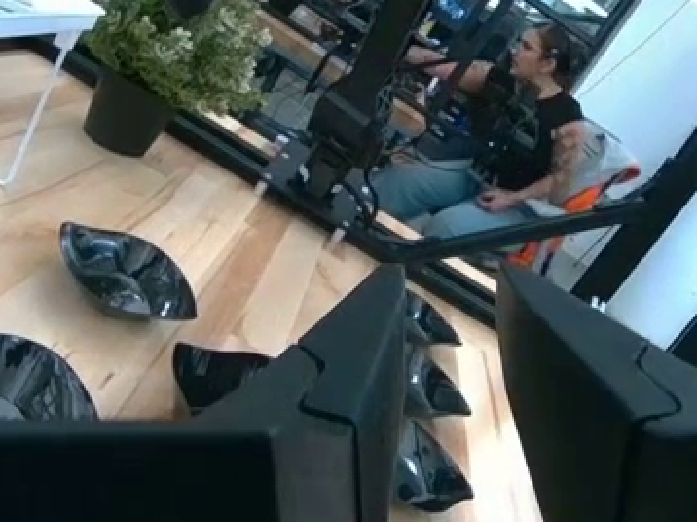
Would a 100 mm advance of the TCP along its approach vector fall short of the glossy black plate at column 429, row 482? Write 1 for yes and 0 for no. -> 1
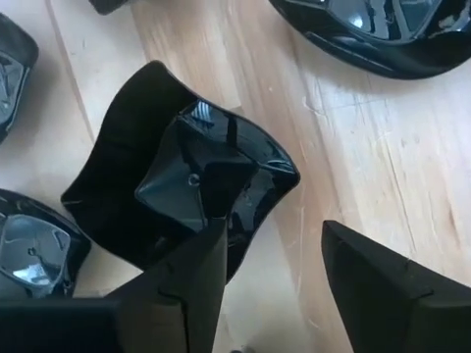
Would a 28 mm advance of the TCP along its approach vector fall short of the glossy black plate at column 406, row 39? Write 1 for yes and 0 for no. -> 1
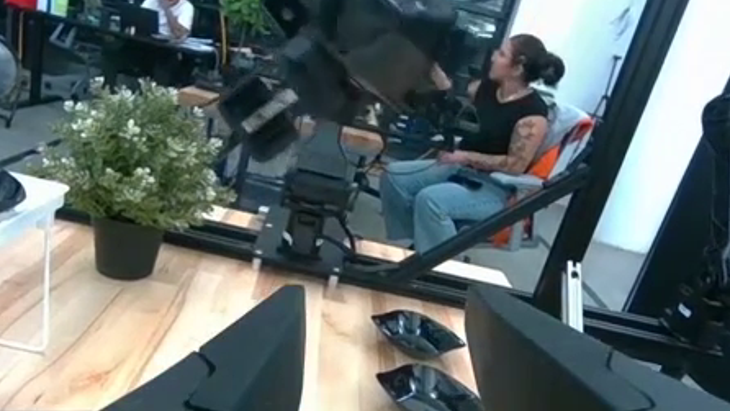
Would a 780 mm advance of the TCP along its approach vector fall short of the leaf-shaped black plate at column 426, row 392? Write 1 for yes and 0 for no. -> 0
